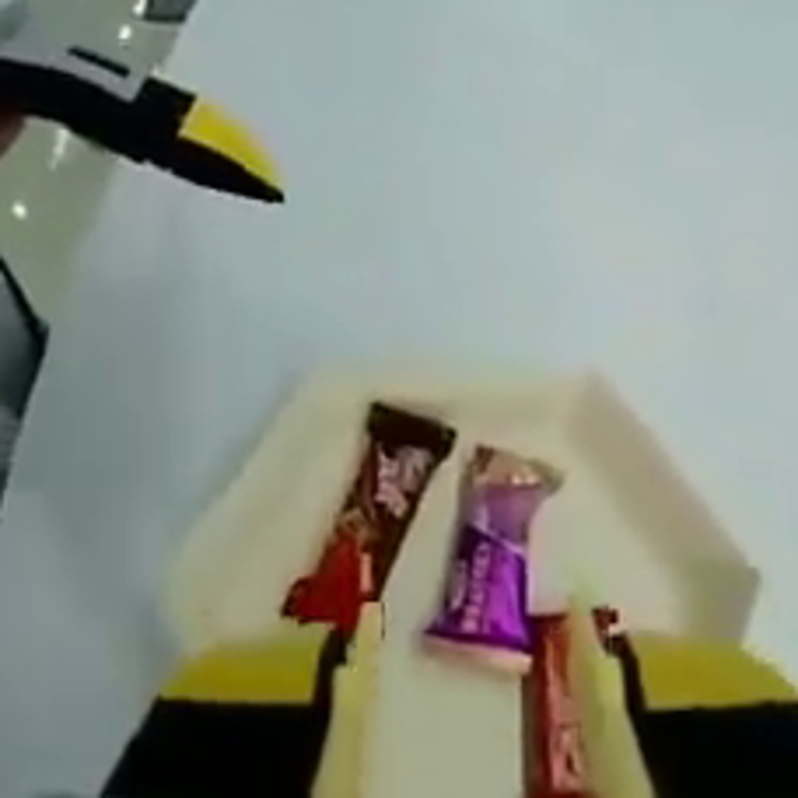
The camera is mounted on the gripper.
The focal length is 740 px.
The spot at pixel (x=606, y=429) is 2 centimetres above the table.
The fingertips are 15 centimetres off the table.
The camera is 28 centimetres above the table.
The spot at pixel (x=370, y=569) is 2 centimetres above the table.
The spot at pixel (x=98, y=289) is 0 centimetres above the table.
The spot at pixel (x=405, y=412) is 2 centimetres above the table.
